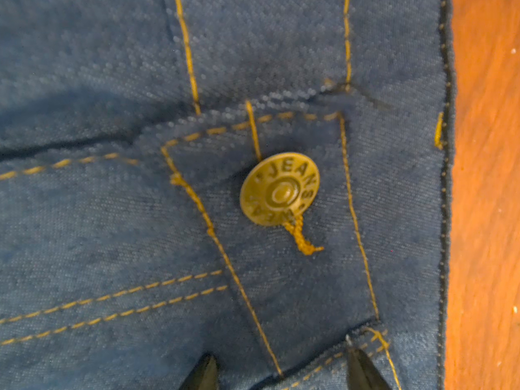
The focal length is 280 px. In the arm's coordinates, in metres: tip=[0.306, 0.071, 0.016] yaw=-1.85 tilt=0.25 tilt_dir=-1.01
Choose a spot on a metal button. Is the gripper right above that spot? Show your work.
Metal button: pixel (280, 190)
Going straight down, the gripper lands at: (285, 368)
Gap right in the image ≈ -0.002 m
Gap up in the image ≈ 0.059 m
Image right, in the arm's axes = (cos(yaw), sin(yaw)) = (cos(-1.85), sin(-1.85)) = (-0.276, -0.961)
Image up, in the arm's axes = (-sin(yaw), cos(yaw)) = (0.961, -0.276)
Move = gap right · image right + gap up · image up = -0.002 · (-0.276, -0.961) + 0.059 · (0.961, -0.276) = (0.057, -0.014) m
Goal = tip + move = (0.306, 0.071) + (0.057, -0.014) = (0.363, 0.057) m
Length of the move = √(0.057² + (-0.014)²) = 0.059 m
Lined up (within 0.02 m)? 0.059 ≥ 0.02, so no
